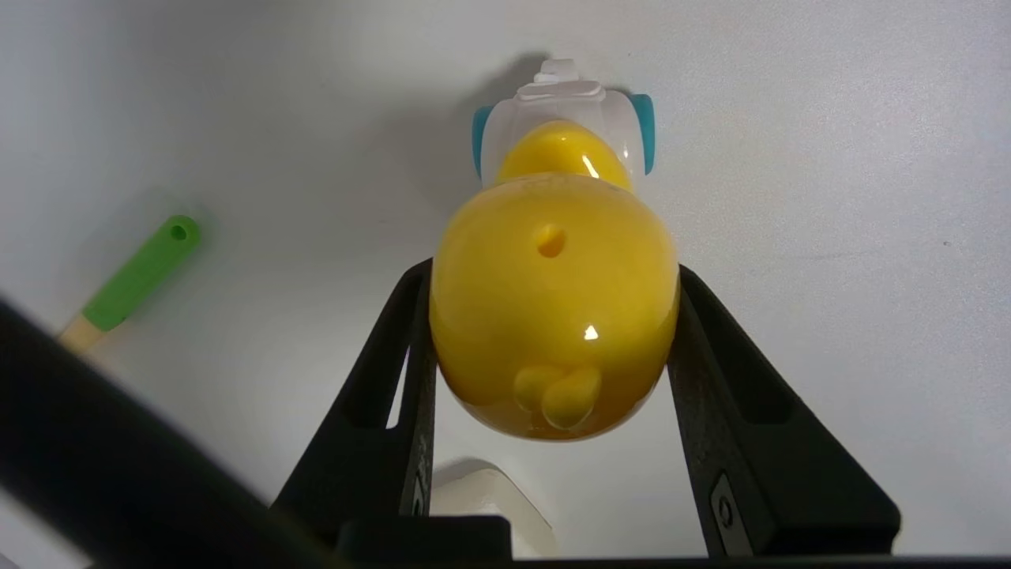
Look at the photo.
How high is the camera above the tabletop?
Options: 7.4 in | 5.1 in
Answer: 7.4 in
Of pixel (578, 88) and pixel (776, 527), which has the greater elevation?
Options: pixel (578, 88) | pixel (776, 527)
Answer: pixel (776, 527)
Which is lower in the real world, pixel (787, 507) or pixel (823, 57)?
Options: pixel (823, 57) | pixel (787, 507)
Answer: pixel (823, 57)
